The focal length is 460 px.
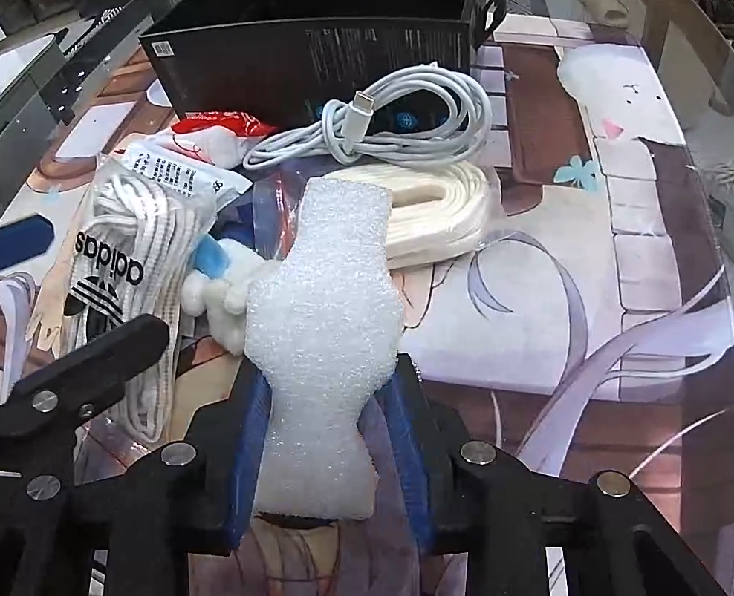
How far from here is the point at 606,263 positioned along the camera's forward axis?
177mm

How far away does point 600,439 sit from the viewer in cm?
14.3

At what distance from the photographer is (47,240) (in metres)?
0.160

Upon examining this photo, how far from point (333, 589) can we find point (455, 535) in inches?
3.50

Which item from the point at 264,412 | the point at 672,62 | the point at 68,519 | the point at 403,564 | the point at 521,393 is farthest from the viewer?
the point at 672,62

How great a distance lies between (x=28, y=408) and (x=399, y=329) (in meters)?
0.097

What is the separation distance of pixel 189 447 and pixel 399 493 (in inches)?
3.54

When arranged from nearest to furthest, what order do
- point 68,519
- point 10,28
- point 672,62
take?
point 68,519, point 672,62, point 10,28

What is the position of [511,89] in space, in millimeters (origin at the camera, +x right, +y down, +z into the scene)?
(89, -121, 242)

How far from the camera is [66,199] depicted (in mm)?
246

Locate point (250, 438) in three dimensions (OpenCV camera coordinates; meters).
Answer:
(-0.023, 0.029, 0.087)

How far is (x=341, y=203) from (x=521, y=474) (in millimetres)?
77

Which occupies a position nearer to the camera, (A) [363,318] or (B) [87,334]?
(A) [363,318]

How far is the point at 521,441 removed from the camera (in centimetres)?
14.8

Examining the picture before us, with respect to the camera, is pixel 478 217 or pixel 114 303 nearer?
pixel 114 303

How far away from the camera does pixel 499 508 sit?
6.6cm

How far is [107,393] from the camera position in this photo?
110 millimetres

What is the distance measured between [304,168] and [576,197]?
0.435ft

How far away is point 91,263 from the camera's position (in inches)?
5.83

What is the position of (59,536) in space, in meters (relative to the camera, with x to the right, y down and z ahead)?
(-0.046, 0.039, 0.052)

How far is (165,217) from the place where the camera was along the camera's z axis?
13.6cm

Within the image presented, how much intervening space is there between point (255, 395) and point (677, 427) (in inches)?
5.92

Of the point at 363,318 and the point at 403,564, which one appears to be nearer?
the point at 363,318
